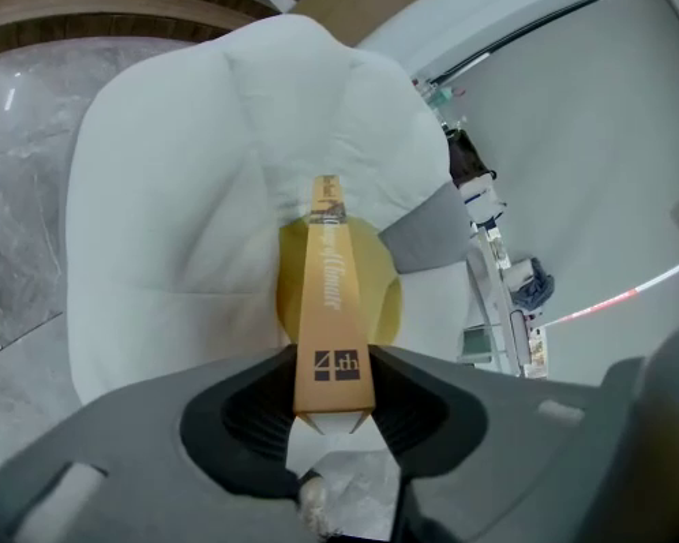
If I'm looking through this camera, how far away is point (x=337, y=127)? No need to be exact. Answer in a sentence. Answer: Looking through the camera, point (x=337, y=127) is about 33 centimetres away.
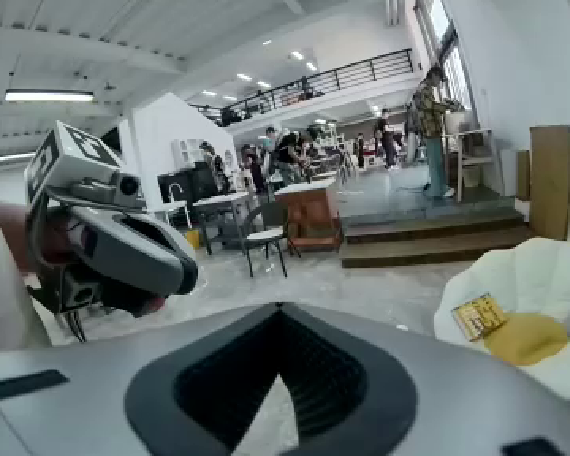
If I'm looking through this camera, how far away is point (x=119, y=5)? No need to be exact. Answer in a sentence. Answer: Looking through the camera, point (x=119, y=5) is about 137 centimetres away.
